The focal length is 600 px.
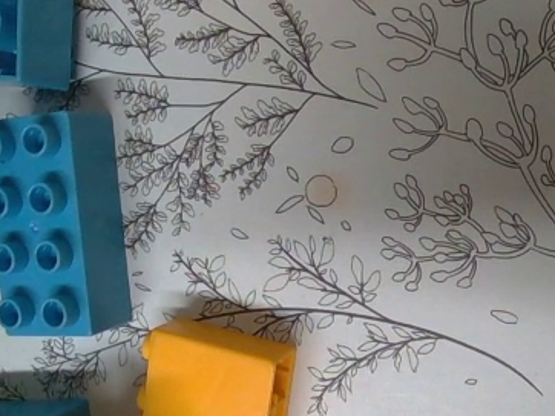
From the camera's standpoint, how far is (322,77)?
163 millimetres

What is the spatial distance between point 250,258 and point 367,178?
4.1cm

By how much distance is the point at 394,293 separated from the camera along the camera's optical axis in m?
0.158

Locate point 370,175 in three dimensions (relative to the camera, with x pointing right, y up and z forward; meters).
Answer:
(0.025, 0.009, 0.159)

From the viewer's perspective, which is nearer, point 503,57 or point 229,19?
point 503,57

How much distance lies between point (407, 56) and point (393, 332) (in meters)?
0.073

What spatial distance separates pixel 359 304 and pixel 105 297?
75 mm

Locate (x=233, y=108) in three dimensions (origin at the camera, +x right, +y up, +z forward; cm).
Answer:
(-1.2, 2.8, 17.4)

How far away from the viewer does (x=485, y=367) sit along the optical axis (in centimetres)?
14.9

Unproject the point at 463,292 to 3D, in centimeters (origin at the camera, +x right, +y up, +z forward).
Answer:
(4.8, -2.2, 15.1)

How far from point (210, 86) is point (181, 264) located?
5.3cm

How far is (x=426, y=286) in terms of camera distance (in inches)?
6.07

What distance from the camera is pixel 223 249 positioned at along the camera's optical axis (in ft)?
0.584

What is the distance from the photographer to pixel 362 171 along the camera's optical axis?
0.525ft

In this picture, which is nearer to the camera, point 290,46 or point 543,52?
point 543,52

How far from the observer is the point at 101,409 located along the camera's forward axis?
19.9 centimetres

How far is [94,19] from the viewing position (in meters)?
0.191

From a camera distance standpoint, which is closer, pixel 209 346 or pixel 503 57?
pixel 503 57

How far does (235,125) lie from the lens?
174 mm

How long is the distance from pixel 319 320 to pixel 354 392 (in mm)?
22

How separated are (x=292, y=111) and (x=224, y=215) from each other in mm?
36
